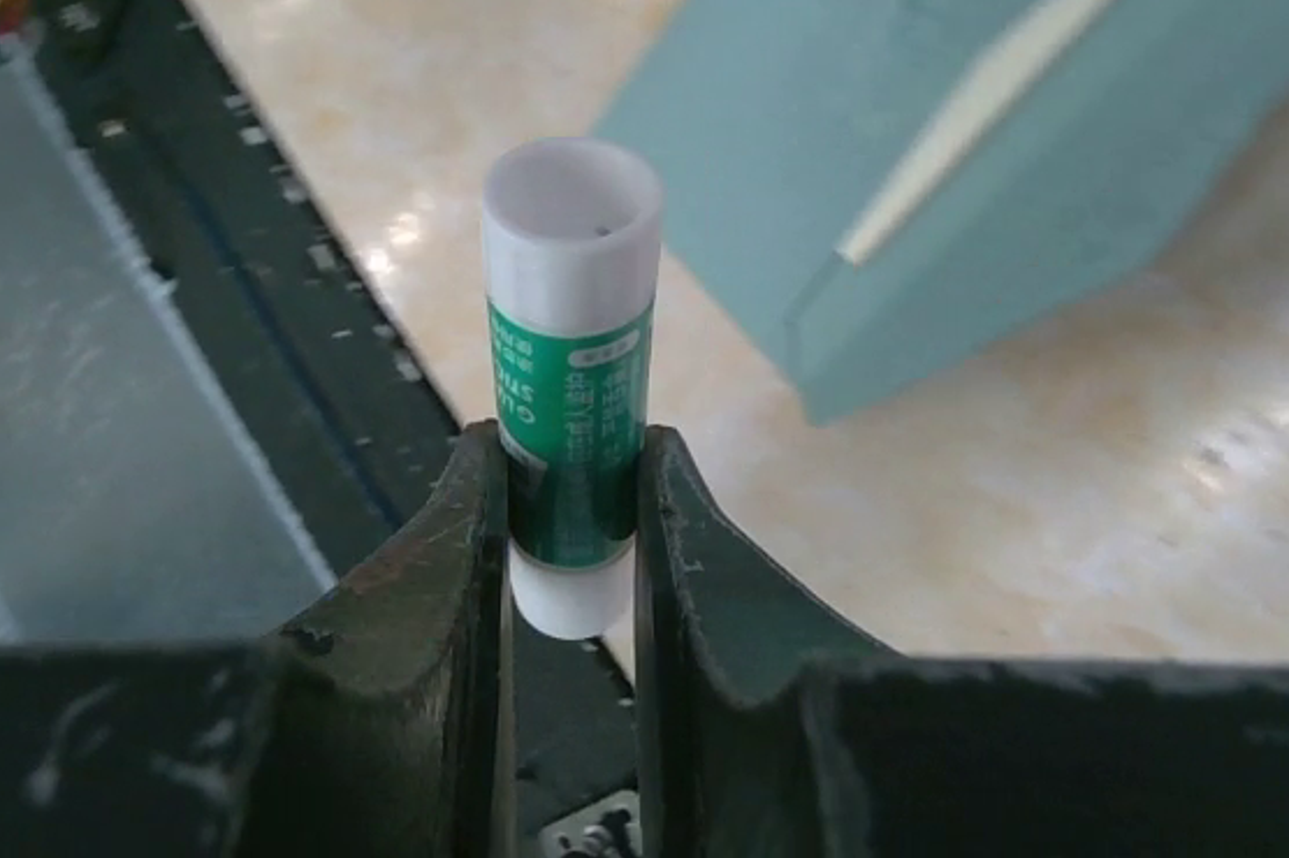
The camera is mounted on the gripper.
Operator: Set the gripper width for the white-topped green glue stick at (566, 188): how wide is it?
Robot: I'd put it at 1.8 centimetres.
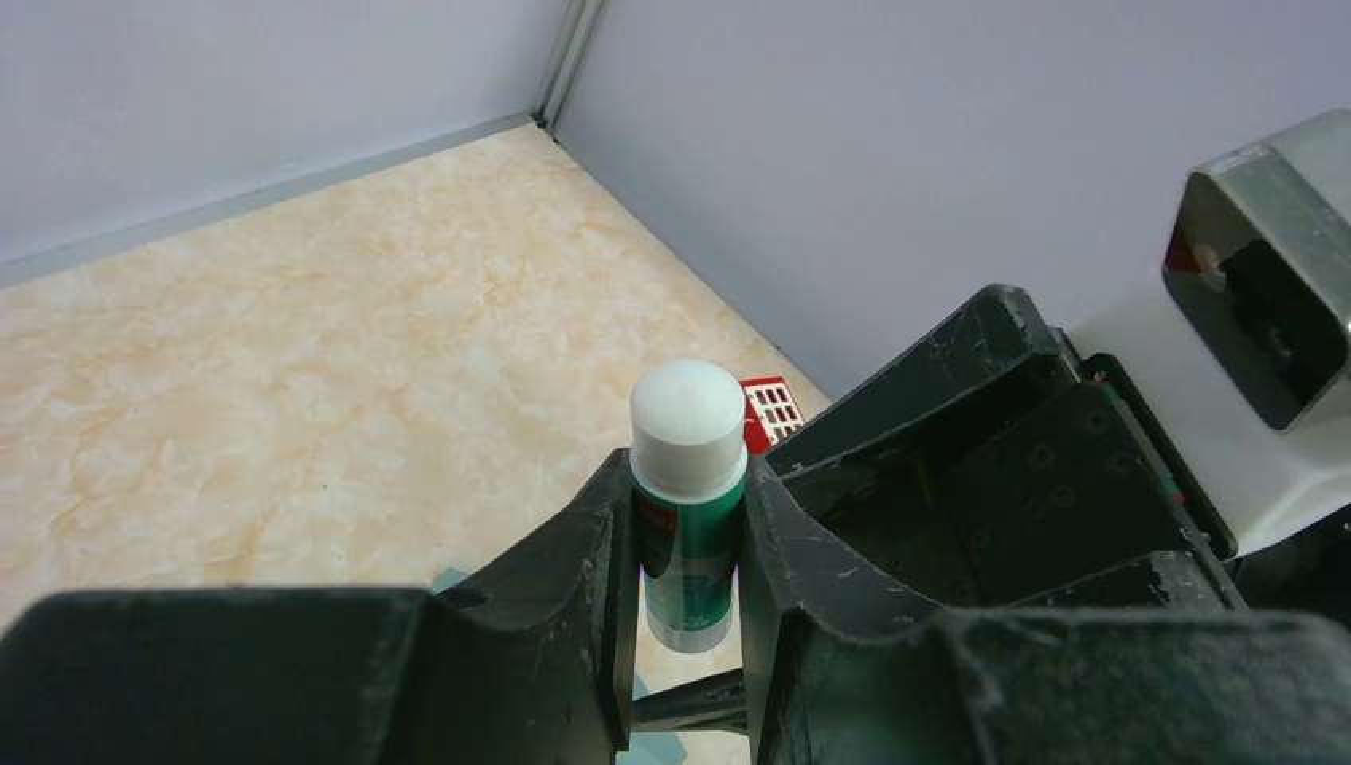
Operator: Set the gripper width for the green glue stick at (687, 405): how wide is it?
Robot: I'd put it at 1.7 centimetres.
